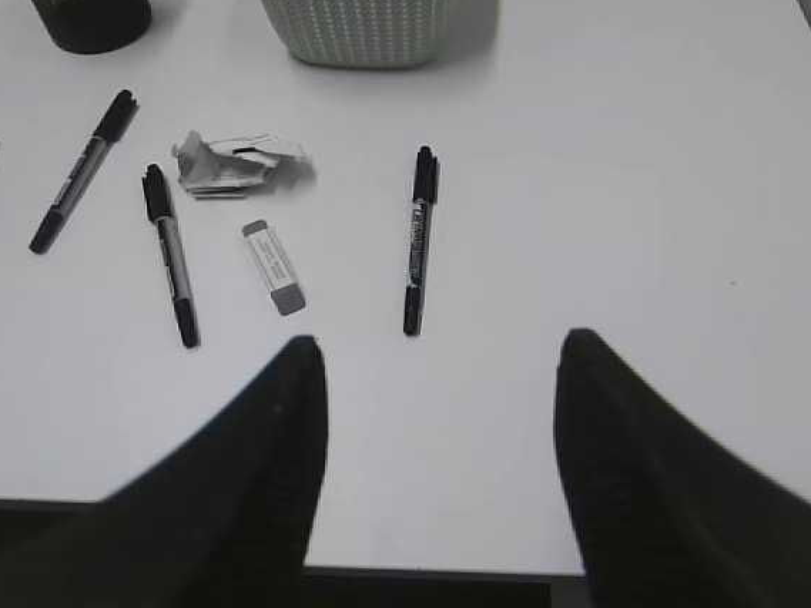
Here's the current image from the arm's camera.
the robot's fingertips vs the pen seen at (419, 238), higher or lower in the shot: lower
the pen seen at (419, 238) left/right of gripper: left
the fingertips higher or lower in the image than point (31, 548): higher
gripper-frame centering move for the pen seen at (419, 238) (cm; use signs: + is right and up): [-1.0, -9.6]
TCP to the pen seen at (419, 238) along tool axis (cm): 27.5
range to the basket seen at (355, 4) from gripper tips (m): 0.390
